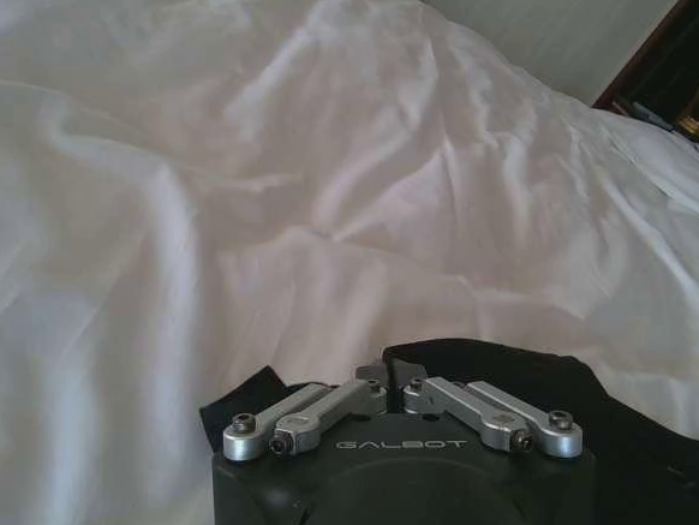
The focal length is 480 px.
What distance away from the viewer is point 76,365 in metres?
0.19

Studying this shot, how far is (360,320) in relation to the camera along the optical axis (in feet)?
0.89

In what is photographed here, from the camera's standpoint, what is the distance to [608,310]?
0.43m

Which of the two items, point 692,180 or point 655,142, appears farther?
point 655,142

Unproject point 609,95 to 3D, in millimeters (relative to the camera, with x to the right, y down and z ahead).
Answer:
(1753, -1126, 3124)

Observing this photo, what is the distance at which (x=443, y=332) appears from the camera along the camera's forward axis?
294 millimetres

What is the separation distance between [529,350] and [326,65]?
0.40 m

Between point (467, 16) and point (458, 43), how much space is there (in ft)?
7.38

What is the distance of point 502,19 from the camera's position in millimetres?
2990

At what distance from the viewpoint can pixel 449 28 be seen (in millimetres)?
1183

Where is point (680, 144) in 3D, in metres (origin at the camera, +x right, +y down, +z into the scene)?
(0.866, -0.308, 1.205)

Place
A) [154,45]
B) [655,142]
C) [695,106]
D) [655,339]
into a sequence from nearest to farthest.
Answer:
[154,45] < [655,339] < [655,142] < [695,106]

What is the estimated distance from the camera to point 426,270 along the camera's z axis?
0.33 meters

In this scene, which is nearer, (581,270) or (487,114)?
(581,270)

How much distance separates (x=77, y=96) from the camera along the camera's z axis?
30.1cm

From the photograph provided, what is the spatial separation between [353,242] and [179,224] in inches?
4.55

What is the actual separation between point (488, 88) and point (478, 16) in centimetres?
251.5

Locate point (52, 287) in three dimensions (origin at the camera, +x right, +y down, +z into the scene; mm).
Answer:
(-125, 11, 200)

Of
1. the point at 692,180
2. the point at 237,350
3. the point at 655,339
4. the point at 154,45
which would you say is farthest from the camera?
the point at 692,180

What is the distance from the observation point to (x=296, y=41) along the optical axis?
572 mm

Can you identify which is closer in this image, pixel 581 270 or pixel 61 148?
pixel 61 148

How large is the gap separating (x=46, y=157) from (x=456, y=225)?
0.30 metres

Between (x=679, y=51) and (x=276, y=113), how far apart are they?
3.44 metres
